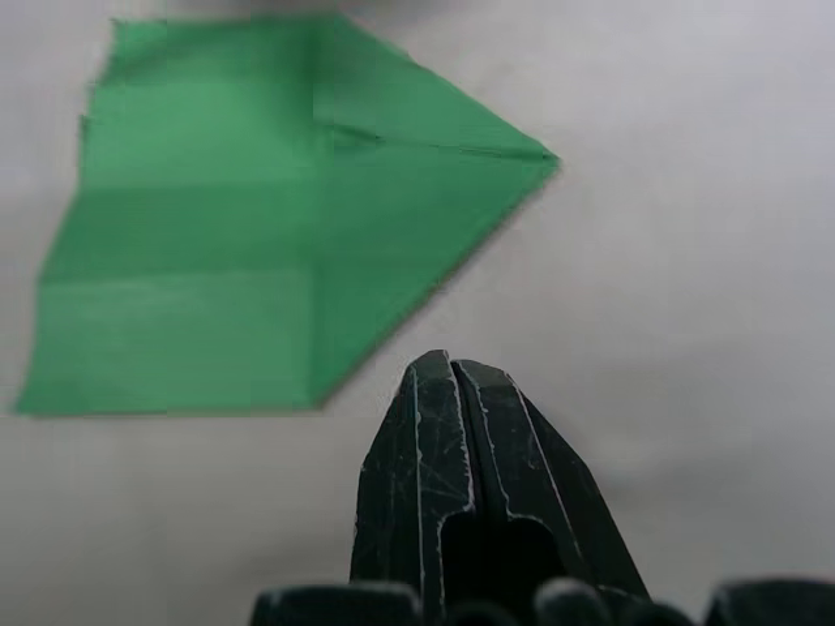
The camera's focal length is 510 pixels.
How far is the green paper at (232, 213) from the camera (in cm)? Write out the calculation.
Physical span ≈ 12.5 cm
Endpoints: (66, 219), (516, 204)
Span in pixels = √((516 − 66)² + (219 − 204)²) = 450 px
Distance = focal length × physical span / span in pixels = 510 × 12.5 / 450 = 14.2 cm
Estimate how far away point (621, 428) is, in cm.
11.2
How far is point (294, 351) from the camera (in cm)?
12.2
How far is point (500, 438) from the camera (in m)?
0.067
